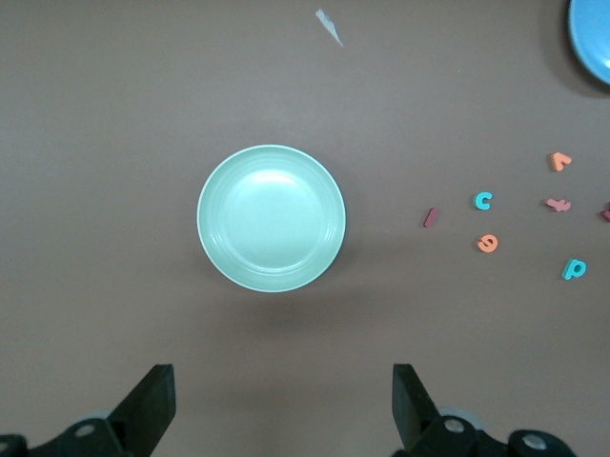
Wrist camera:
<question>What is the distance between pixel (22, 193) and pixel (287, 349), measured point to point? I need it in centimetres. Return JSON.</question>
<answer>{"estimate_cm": 43}</answer>
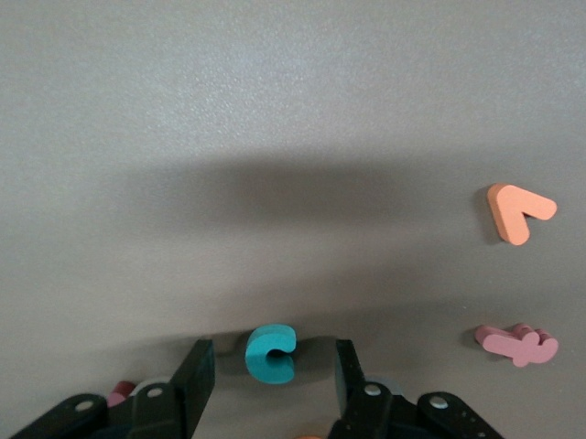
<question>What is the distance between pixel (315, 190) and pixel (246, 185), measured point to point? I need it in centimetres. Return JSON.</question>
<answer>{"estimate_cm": 3}</answer>
